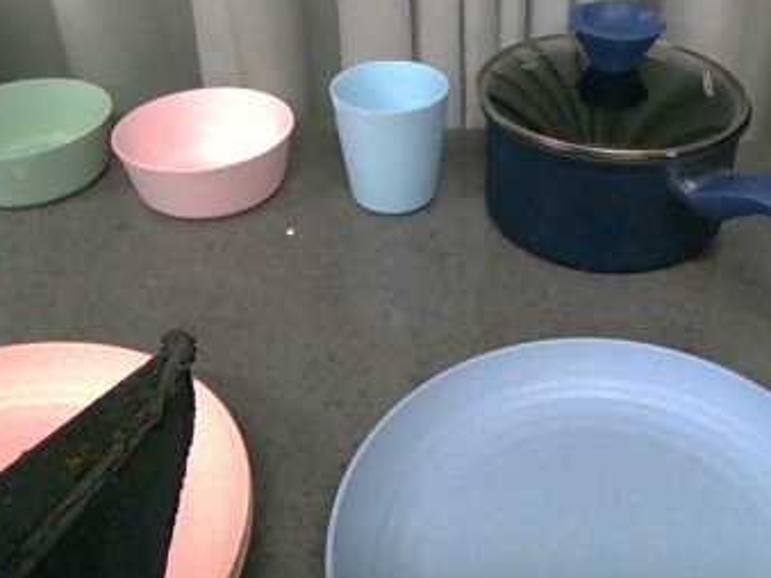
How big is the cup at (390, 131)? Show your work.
Actual size ≈ 10.7 cm
Endpoints: (390, 62), (390, 212)
Apparent size = 212 - 62 = 150 px
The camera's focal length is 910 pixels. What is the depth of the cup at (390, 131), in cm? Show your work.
Distance = focal length × actual size / apparent size = 910 × 10.7 / 150 = 64.9 cm
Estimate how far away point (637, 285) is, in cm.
54.6
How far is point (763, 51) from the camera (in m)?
0.700
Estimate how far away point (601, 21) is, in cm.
54.7
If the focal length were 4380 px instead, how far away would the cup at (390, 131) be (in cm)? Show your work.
Distance = focal length × actual size / apparent size = 4380 × 10.7 / 150 = 312.4 cm
